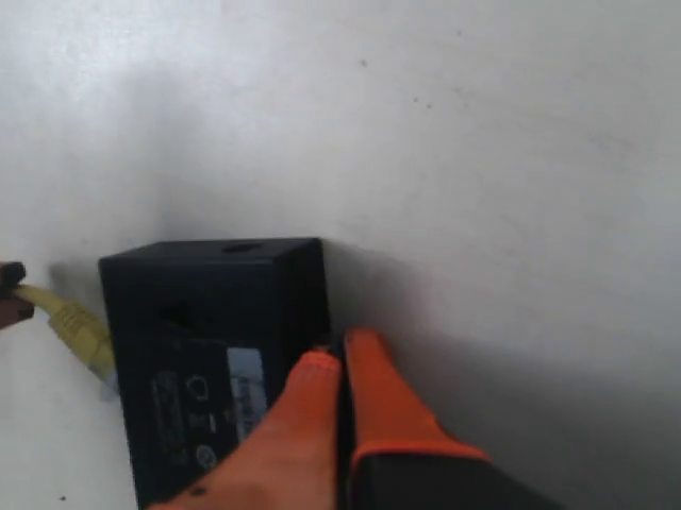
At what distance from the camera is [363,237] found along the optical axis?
0.122 m

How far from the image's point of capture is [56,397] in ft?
0.589

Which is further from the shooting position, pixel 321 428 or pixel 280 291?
pixel 280 291

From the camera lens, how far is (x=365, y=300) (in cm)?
12.5

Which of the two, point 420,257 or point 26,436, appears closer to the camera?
point 420,257

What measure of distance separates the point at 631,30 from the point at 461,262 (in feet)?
0.175

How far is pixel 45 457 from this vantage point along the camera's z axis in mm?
188

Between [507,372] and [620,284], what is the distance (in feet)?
0.097

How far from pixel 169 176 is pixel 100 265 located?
31 millimetres

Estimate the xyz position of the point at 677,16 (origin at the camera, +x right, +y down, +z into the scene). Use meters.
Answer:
(0.058, -0.037, 0.091)

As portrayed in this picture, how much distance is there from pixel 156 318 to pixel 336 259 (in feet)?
0.142

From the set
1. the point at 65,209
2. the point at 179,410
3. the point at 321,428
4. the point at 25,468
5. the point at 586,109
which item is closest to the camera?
the point at 321,428

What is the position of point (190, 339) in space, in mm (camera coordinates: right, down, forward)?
(-33, 24, 117)

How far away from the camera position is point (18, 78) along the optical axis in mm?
162

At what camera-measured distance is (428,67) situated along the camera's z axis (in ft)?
0.359

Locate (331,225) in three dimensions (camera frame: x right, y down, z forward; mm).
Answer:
(-2, -1, 125)

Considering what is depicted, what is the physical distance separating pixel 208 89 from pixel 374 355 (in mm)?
78

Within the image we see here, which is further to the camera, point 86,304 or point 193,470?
point 86,304

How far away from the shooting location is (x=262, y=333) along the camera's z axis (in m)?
0.109

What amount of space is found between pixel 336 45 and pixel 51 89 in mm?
94

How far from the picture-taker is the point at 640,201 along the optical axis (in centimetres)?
9.8

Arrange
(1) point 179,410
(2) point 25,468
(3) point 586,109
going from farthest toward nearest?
(2) point 25,468 > (1) point 179,410 > (3) point 586,109

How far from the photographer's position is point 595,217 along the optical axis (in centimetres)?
10.1
